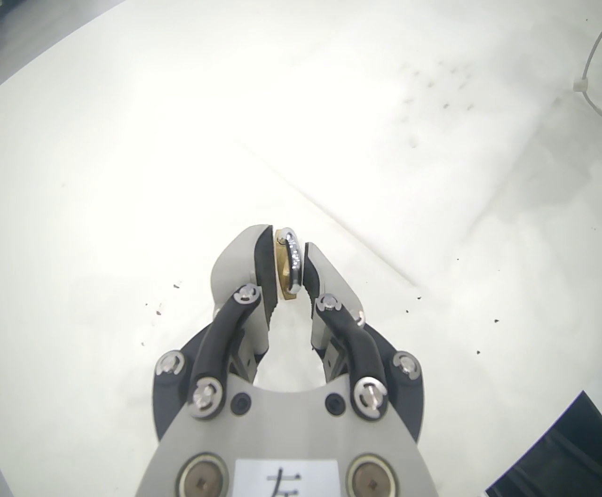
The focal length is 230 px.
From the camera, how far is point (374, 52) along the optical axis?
0.650 feet

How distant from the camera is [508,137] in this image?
0.603 feet

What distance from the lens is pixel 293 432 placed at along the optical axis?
2.15 inches

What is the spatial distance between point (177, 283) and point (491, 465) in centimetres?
27.7

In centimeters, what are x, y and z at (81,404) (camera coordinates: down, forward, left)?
(12.0, 15.9, 16.3)

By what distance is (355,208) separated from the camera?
0.176m

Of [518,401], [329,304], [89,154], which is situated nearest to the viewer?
[329,304]

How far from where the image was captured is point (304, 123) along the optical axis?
0.616 ft

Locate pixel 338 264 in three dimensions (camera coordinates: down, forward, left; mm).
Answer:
(12, 170, -35)

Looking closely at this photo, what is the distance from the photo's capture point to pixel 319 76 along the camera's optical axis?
194 mm

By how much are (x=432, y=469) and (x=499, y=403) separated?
2.75 inches

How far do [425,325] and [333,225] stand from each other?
0.101 m

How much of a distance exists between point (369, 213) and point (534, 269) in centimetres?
14.2

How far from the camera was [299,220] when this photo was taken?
0.176 meters

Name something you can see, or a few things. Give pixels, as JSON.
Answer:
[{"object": "cable tie", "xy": [580, 85]}, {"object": "brass padlock", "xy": [283, 278]}]

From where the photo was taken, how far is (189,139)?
18.8 cm

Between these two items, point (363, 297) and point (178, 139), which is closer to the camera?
point (363, 297)
